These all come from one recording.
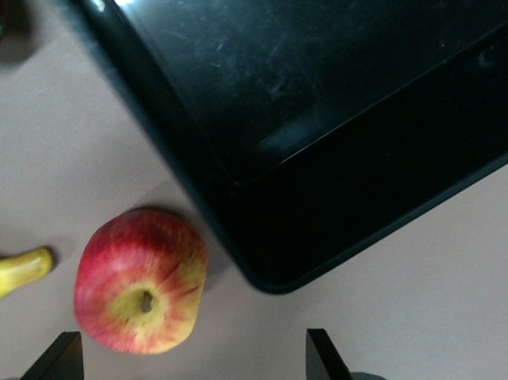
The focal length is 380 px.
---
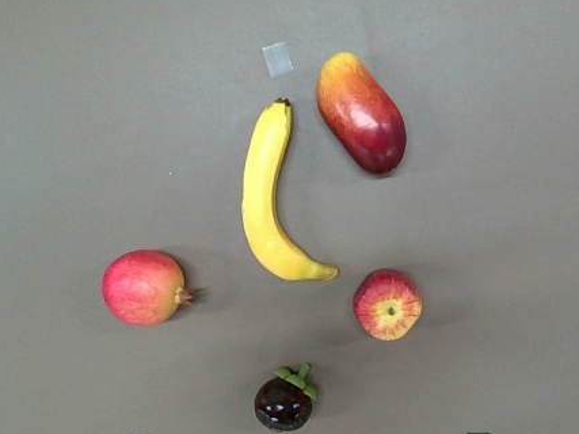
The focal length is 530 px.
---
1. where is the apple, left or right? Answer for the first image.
left
